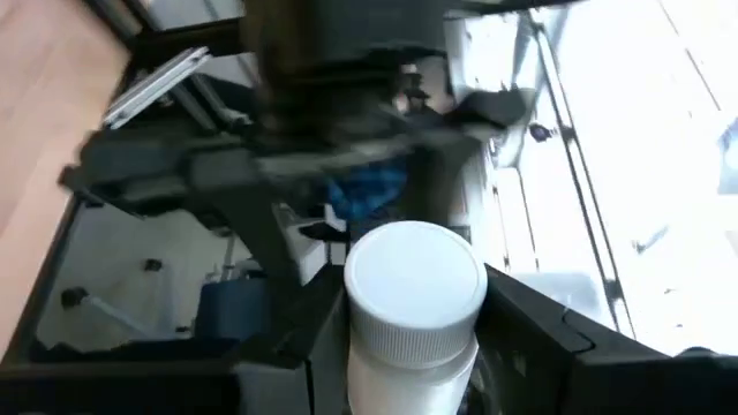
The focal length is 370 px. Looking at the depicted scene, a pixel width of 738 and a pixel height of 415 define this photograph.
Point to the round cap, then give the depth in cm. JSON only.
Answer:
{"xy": [416, 277], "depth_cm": 9.3}

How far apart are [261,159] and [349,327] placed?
0.075 meters

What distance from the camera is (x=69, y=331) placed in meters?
1.175

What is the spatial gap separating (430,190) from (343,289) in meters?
0.096

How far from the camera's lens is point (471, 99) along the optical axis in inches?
6.57

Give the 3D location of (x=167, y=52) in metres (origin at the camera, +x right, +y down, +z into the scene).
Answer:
(-0.278, -0.216, 0.503)

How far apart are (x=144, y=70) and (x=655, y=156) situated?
9.504 ft

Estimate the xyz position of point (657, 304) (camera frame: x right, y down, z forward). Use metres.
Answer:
(1.655, 0.541, 2.137)

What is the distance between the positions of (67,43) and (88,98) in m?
0.060

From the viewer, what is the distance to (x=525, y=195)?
2.916 meters

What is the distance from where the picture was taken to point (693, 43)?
2.473 m

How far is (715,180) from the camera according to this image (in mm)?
2169

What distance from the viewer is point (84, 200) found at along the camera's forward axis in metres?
0.419

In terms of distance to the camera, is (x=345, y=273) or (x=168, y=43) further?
(x=168, y=43)

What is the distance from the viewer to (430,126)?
161 millimetres

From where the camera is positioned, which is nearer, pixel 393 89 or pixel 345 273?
pixel 345 273

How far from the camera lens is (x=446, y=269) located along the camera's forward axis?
95 millimetres

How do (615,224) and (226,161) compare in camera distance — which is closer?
(226,161)
